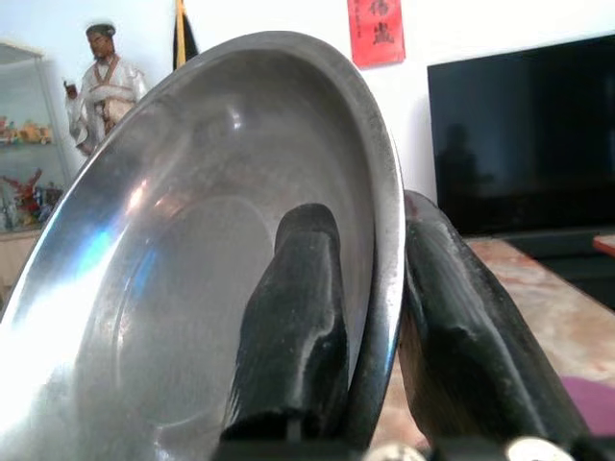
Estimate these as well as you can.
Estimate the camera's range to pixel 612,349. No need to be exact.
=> That's 41 cm.
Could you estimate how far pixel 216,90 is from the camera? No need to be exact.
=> I'd estimate 16 cm.
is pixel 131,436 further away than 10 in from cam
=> nope
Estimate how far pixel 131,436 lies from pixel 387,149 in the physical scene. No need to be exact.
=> The distance is about 14 cm.
